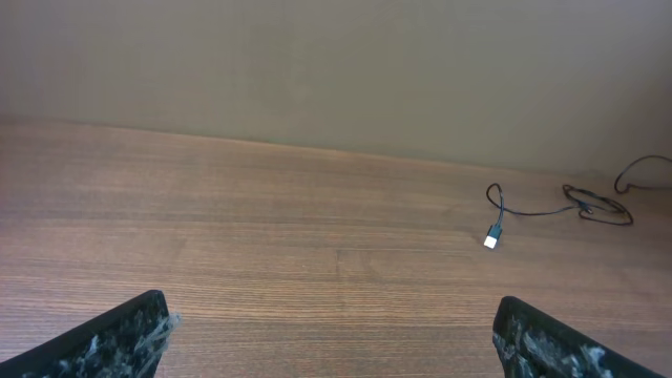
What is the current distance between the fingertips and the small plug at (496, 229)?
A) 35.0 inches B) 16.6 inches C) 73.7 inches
B
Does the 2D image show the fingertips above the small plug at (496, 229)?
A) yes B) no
B
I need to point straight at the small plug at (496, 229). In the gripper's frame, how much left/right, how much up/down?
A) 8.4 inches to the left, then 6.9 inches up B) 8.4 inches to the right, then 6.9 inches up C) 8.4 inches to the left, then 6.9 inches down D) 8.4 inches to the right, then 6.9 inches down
D
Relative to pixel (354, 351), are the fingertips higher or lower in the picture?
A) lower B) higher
B
